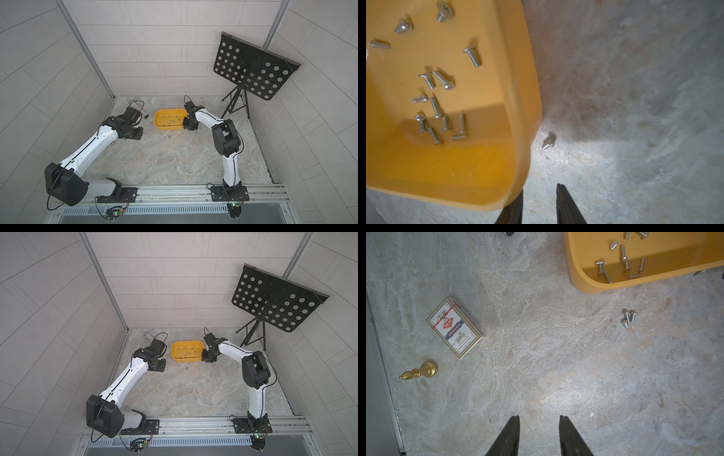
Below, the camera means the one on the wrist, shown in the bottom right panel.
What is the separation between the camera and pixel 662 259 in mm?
209

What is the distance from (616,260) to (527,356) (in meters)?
0.220

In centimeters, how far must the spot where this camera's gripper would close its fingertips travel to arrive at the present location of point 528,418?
17.8

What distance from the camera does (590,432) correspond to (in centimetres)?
25.0

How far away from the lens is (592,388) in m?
0.241

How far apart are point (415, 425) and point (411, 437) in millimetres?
28

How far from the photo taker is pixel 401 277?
229 millimetres

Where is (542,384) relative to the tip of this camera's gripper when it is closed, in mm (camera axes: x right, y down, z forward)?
(3, 16, 147)

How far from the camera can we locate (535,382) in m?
0.243

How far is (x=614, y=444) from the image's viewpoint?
9.91 inches

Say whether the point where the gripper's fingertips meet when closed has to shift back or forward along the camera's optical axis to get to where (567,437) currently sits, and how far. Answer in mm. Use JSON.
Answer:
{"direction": "back", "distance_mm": 26}

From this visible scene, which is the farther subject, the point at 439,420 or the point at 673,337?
the point at 439,420

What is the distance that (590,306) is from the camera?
22.5 cm

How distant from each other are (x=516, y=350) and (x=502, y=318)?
0.061 m

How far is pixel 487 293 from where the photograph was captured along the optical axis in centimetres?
22.8

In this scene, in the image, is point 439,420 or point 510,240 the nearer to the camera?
point 510,240

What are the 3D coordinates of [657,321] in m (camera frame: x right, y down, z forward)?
(0.209, -0.044, 0.224)

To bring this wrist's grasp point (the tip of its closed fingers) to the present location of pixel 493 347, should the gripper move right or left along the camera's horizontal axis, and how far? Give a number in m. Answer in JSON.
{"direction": "left", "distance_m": 0.092}

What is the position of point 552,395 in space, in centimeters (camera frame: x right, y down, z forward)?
(2.2, 8.7, 24.4)

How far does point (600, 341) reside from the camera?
231mm

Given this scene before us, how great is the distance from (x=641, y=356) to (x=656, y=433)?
151mm

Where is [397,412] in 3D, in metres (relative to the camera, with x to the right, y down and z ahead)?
(-0.298, 0.124, 0.258)

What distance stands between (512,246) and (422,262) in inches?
6.53

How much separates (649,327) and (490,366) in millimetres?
301
